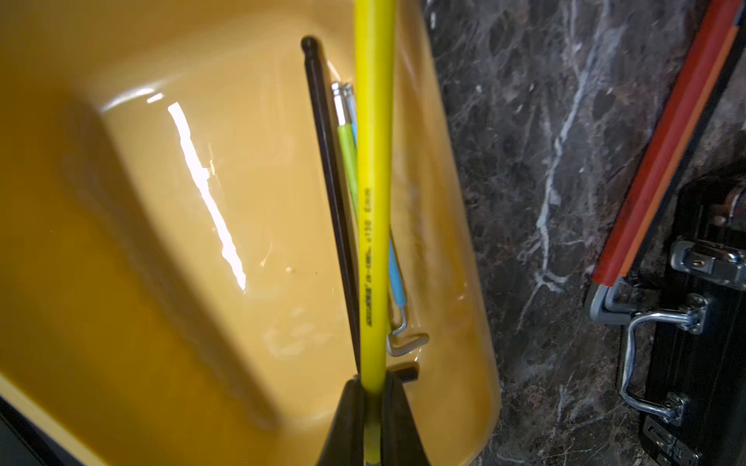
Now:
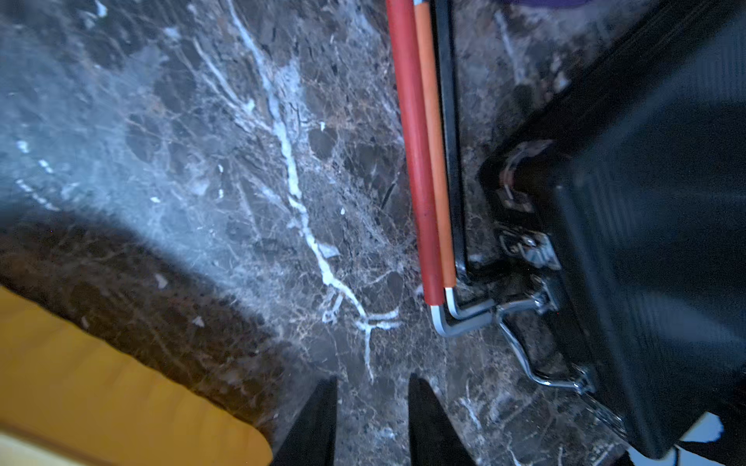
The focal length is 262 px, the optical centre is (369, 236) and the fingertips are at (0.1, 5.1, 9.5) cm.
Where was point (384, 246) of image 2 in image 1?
[589, 216]
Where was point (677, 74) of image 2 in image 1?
out of view
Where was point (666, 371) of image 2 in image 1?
out of view
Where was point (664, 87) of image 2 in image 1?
out of view
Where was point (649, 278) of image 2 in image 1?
out of view
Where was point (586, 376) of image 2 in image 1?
[681, 408]
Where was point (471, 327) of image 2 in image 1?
[608, 322]
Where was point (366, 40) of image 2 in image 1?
[674, 36]
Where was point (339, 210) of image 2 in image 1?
[580, 167]
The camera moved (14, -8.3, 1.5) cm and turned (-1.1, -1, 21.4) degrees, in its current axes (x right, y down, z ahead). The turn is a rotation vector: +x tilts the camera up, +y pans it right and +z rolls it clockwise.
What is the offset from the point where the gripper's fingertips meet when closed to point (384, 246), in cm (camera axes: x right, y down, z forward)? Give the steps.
In image 1: (589, 216)
Lens distortion: small
With the camera's turn undone = (589, 216) rotated by (1.1, 1, -21.4) degrees = (574, 129)
Disparity in x = 574 - 384 = 190 px
Pixels from centre = 574 - 369 = 205 px
Depth = (focal length · move right - pixels from centre · move ahead) / disparity = (262 · 14 - 205 · 1.5) / 190 = (3668 - 307.5) / 190 = 3360.5 / 190 = 17.7 cm
Right of the camera = (x - centre x) · depth / focal length = (384 - 369) · 17.7 / 262 = 1.0 cm
Down from the camera = (y - centre y) · depth / focal length = (246 - 236) · 17.7 / 262 = 0.7 cm
Offset = (right, down, depth) - fingertips = (1.0, 0.7, 17.7) - (0.1, 5.1, 9.5) = (0.9, -4.4, 8.2) cm
Would the fingertips close on that exact spot? no
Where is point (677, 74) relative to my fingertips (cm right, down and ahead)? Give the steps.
In image 1: out of view, so can't triangulate
Estimated depth ≈ 13.1 cm
Right of the camera ≈ 15.4 cm
Down from the camera ≈ -7.6 cm
Offset = (right, down, depth) - fingertips = (15.4, -7.6, 13.1) - (0.1, 5.1, 9.5) = (15.3, -12.7, 3.6) cm
Would the fingertips close on that exact spot? no
